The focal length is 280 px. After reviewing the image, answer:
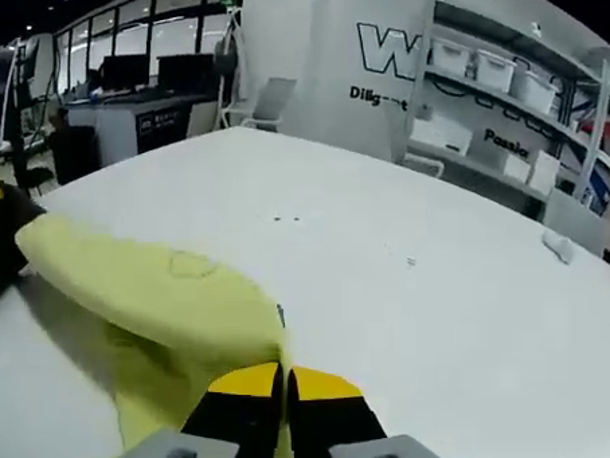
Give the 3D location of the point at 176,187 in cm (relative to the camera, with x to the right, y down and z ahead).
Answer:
(-25.5, -8.5, 52.2)

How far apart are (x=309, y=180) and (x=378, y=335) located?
43.2 cm

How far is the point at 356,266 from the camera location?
395mm

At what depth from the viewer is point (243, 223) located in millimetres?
442

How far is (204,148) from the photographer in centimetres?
76.5

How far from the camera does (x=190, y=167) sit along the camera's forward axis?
62.0 cm

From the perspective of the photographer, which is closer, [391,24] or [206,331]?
[206,331]

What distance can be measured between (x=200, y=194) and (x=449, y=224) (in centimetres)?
53.2

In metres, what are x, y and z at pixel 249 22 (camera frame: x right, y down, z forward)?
(-0.442, -1.849, 1.994)

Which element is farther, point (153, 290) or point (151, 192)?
point (151, 192)

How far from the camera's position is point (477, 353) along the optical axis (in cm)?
27.8

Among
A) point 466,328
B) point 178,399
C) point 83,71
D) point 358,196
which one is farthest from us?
point 83,71

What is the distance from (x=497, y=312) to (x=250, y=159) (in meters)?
0.660

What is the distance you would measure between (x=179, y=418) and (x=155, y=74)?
4250mm

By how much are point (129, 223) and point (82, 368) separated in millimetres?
262

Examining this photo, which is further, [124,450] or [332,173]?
[332,173]

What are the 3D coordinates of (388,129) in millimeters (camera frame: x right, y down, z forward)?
(769, -892, 2373)

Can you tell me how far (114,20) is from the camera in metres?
2.864

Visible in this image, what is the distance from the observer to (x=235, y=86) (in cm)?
223.2

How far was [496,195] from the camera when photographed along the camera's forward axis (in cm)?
209.1

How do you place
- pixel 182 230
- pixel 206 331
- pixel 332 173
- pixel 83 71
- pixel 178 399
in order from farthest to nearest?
pixel 83 71 > pixel 332 173 > pixel 182 230 > pixel 178 399 > pixel 206 331

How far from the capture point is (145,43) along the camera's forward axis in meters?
2.991

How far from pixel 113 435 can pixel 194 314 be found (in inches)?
5.98
